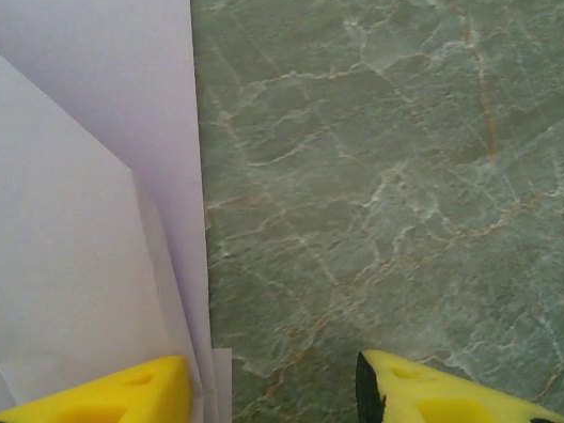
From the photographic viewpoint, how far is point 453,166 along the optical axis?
112mm

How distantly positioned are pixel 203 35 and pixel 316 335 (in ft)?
0.266

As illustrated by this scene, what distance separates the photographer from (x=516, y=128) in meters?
0.116

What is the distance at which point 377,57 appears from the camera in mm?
114

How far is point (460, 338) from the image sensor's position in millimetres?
104

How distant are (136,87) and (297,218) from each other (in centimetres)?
5.2

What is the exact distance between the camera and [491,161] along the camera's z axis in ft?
0.372

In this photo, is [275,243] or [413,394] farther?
[275,243]

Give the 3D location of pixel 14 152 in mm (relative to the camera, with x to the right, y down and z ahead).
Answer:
(-61, -13, 93)

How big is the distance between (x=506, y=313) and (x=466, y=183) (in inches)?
1.37

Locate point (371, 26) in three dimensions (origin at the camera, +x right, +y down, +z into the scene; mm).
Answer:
(24, -51, 116)

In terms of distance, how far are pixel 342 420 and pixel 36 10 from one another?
0.125 m

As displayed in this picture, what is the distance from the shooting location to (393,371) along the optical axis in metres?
0.080

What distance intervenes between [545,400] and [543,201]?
0.051 m

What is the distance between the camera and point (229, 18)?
111mm

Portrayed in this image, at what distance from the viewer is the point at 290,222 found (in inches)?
4.08

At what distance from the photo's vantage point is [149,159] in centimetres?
10.2

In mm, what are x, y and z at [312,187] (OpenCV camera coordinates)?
(8, -6, 106)

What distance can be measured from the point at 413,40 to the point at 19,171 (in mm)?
105

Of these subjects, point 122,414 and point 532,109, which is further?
point 532,109

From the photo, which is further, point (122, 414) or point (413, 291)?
point (413, 291)
